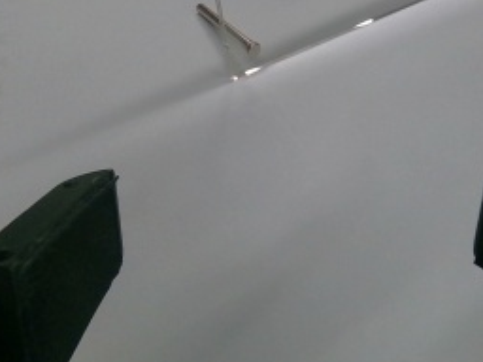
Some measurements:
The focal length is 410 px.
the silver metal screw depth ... 0.224 m
